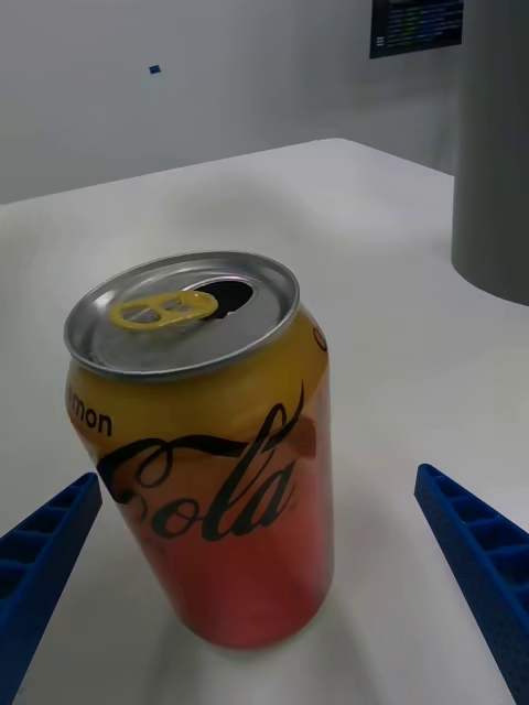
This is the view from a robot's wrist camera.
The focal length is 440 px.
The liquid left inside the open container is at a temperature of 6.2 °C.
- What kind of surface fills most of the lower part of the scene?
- It is a smooth, plain white tabletop.
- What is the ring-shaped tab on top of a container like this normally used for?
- Opening the container
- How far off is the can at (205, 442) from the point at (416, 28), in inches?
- 58.4 in
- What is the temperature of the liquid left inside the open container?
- 6.2 °C
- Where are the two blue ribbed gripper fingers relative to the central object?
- One on either side of it
